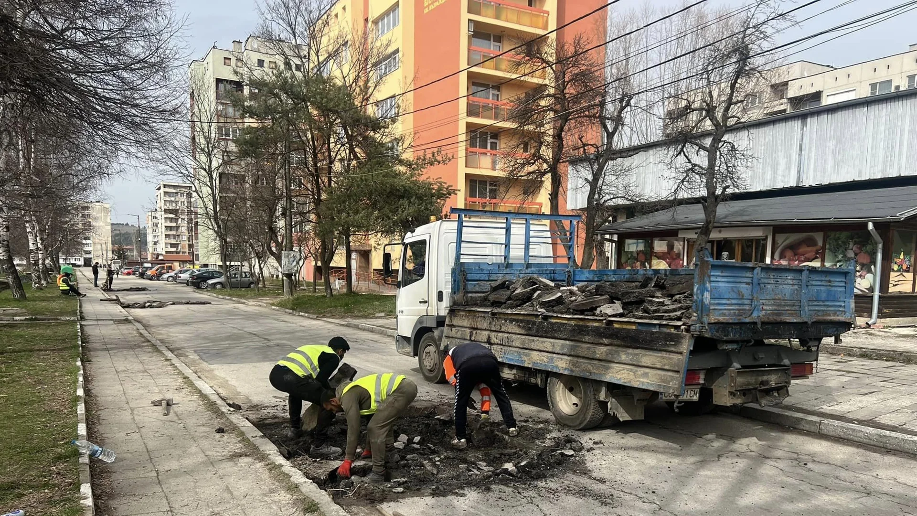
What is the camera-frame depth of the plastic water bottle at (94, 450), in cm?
461.7
